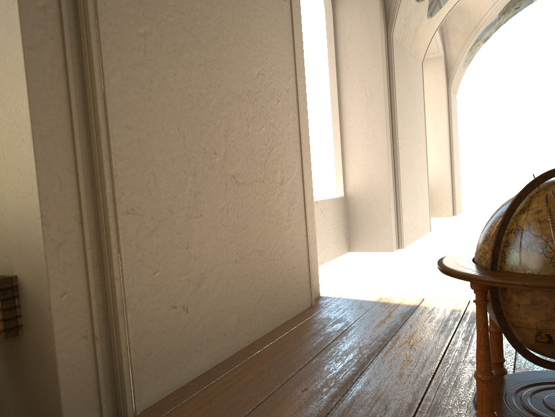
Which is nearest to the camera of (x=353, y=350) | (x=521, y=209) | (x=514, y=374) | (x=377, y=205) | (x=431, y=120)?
(x=521, y=209)

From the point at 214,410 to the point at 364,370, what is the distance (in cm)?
121

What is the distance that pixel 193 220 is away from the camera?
409 centimetres

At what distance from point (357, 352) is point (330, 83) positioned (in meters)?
7.00

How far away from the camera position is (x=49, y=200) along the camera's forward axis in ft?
9.87

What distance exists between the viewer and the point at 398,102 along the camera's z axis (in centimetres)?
1054

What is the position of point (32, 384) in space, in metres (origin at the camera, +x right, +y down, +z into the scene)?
(-1.47, 1.06, 3.10)

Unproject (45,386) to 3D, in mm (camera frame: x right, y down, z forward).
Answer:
(-1370, 1050, 3042)

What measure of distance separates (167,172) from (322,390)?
1.92 metres

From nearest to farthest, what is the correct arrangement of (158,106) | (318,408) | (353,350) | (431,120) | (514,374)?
1. (514,374)
2. (318,408)
3. (158,106)
4. (353,350)
5. (431,120)

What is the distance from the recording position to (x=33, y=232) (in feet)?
9.80

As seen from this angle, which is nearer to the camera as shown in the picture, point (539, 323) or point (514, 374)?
point (539, 323)

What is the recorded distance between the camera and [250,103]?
5.02 metres

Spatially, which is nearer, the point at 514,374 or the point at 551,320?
the point at 551,320

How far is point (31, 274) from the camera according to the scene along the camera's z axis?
3021 millimetres

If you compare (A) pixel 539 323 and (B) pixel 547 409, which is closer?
(A) pixel 539 323

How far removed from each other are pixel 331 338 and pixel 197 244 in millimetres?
1599

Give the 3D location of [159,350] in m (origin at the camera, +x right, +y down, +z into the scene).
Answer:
(-0.84, 1.01, 3.66)

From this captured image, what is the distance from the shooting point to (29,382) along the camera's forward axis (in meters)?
3.10

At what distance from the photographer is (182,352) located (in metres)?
3.89

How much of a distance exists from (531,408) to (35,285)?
9.12 ft

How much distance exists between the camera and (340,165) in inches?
406

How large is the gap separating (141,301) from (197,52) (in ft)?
6.73
